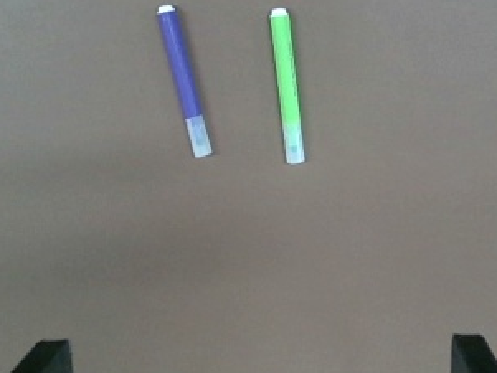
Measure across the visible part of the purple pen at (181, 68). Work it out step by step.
Actual size ≈ 13.3 cm
Edge pixels: (165, 5), (203, 155)
Apparent size = √((203 - 165)² + (155 - 5)²) = 155 px
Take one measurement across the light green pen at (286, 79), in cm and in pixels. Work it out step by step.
Actual size ≈ 13.4 cm
Edge pixels: (278, 8), (296, 164)
Apparent size = √((296 - 278)² + (164 - 8)²) = 157 px
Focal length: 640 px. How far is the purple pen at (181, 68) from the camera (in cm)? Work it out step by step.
Depth = focal length · actual size / apparent size = 640 · 13.3 / 155 = 54.9 cm
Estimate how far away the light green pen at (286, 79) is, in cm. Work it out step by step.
Depth = focal length · actual size / apparent size = 640 · 13.4 / 157 = 54.6 cm
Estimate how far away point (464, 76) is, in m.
0.547
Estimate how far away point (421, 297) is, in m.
0.572
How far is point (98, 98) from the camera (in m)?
0.555
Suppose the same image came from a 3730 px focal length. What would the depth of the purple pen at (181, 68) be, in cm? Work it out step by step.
Depth = focal length · actual size / apparent size = 3730 · 13.3 / 155 = 320.1 cm
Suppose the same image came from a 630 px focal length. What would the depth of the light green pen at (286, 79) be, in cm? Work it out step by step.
Depth = focal length · actual size / apparent size = 630 · 13.4 / 157 = 53.8 cm
